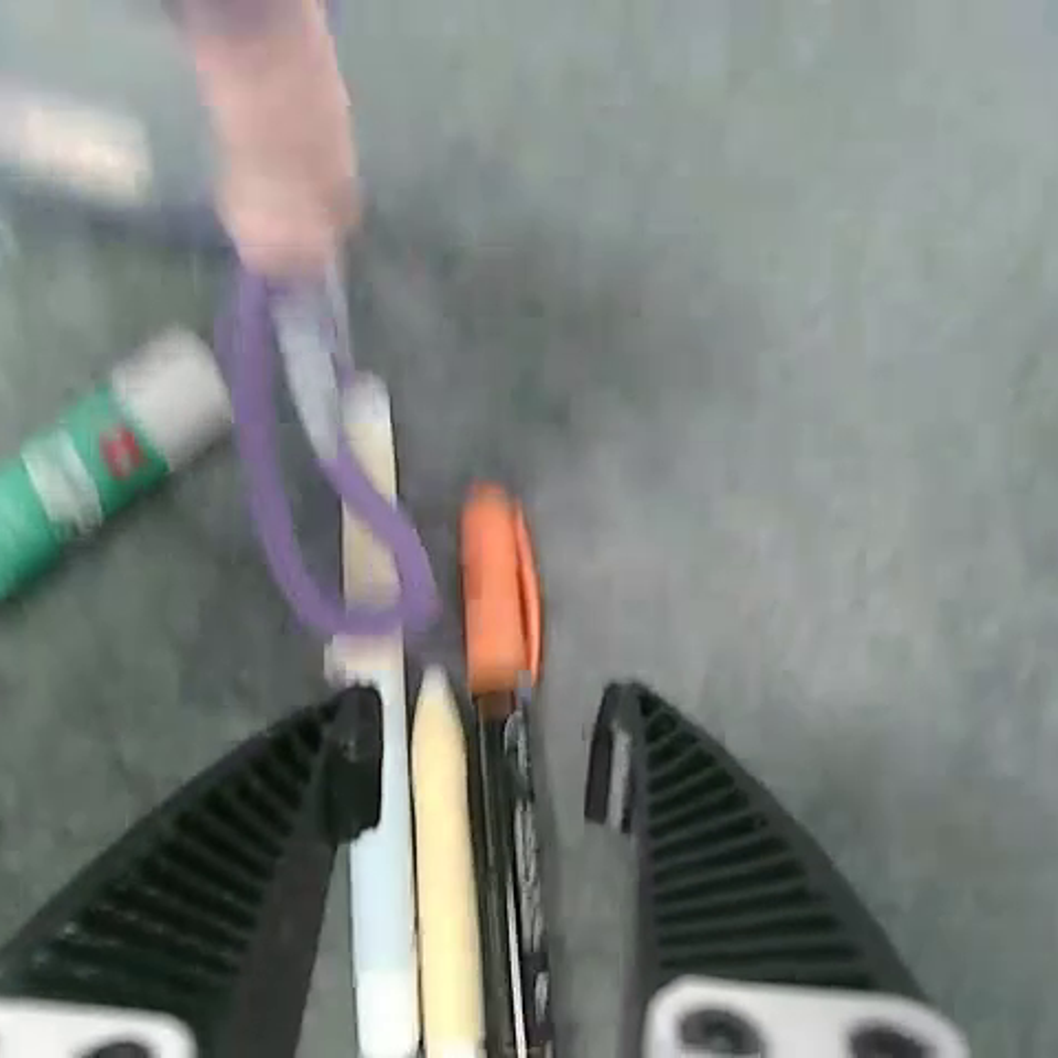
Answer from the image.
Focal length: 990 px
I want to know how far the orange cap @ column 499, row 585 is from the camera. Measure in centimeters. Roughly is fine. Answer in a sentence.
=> The estimated depth of the orange cap @ column 499, row 585 from the camera is 21 cm.
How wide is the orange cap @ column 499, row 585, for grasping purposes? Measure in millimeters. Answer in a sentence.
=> The true width of the orange cap @ column 499, row 585 is 17 mm.
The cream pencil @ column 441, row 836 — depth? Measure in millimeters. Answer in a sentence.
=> Along the camera's viewing axis, the cream pencil @ column 441, row 836 is 193 mm out.
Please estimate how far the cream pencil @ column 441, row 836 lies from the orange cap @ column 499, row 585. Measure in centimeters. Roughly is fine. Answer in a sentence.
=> The Euclidean distance from the cream pencil @ column 441, row 836 to the orange cap @ column 499, row 585 measures 5 cm.
